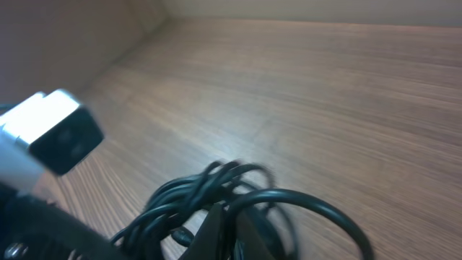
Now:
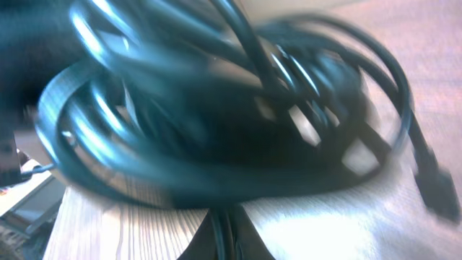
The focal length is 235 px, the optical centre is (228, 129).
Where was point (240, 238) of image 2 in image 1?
on the gripper
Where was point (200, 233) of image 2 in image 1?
on the gripper
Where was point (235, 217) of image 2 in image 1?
on the gripper
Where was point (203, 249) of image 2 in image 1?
on the gripper
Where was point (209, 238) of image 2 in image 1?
on the gripper
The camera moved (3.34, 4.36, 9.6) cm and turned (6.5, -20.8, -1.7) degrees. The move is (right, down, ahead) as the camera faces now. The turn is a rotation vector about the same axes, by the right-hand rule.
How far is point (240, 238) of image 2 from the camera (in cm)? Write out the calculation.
Match in image 1: it moves with the camera, so can't triangulate
Depth ≈ 6.5 cm
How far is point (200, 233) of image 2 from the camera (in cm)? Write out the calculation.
Match in image 1: it moves with the camera, so can't triangulate
Depth ≈ 6.7 cm
